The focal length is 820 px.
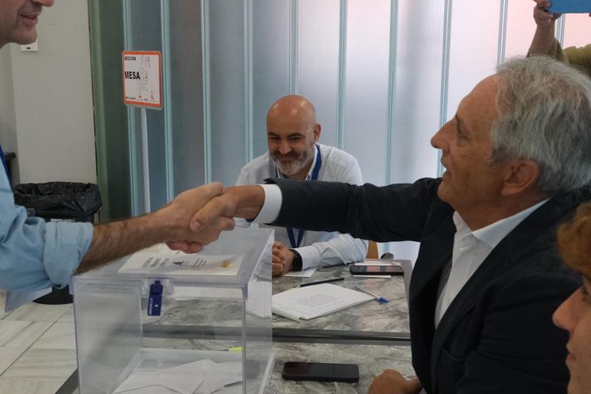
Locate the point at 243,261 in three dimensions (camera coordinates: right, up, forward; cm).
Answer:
(-10, -12, 150)

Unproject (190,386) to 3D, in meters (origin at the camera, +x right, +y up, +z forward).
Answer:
(-0.20, -0.36, 1.53)

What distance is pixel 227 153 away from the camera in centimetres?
489

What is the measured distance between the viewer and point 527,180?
1.43 meters

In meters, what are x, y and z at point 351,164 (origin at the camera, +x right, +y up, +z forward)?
(0.23, 0.13, 3.42)

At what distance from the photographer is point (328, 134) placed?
4626 mm

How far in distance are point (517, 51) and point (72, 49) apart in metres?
2.66

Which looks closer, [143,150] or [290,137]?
[290,137]

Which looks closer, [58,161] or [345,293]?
[345,293]

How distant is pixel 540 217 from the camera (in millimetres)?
1418

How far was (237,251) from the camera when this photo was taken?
1637mm

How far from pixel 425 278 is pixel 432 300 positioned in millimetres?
44

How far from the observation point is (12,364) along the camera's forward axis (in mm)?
3837

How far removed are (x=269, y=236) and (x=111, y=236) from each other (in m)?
0.37

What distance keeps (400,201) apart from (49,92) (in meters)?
3.83

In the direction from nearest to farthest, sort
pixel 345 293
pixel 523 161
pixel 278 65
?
pixel 523 161
pixel 345 293
pixel 278 65

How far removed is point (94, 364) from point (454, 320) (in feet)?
2.10

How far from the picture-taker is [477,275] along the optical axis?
4.61ft

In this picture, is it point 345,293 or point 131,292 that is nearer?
point 131,292

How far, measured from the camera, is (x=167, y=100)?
4951 millimetres

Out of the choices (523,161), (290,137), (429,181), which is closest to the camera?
(523,161)

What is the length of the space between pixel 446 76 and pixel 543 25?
144 centimetres

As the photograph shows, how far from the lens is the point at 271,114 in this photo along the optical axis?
3.26 metres
